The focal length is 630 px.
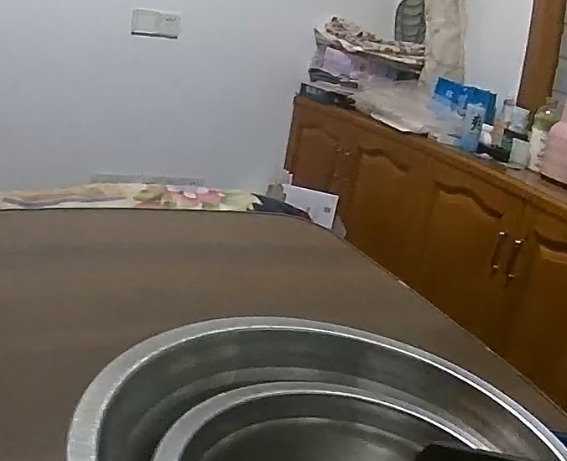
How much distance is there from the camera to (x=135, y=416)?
0.573ft

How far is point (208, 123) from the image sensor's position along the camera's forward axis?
92.30 inches

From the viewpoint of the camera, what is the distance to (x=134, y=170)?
2.268m

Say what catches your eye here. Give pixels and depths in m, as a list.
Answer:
- smaller steel bowl (316, 457): 0.213 m
- large steel bowl (309, 365): 0.226 m

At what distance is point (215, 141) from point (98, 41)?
0.588 metres

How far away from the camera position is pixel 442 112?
6.484 feet

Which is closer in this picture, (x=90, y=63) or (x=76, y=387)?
(x=76, y=387)

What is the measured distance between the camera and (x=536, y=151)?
1814mm

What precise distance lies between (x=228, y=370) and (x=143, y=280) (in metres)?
0.202

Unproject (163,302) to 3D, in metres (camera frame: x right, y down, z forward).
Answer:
(-0.073, 0.044, 0.376)

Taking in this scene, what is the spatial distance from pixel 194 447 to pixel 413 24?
2.492 metres

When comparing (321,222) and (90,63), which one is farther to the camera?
(321,222)

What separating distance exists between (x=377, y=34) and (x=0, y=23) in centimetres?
148.5

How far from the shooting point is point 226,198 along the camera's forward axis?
153.9 cm

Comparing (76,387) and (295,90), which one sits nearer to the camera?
(76,387)

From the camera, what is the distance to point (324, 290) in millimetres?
456

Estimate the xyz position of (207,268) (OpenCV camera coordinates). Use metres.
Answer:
(-0.054, 0.027, 0.442)

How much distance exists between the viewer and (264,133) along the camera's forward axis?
2470 mm
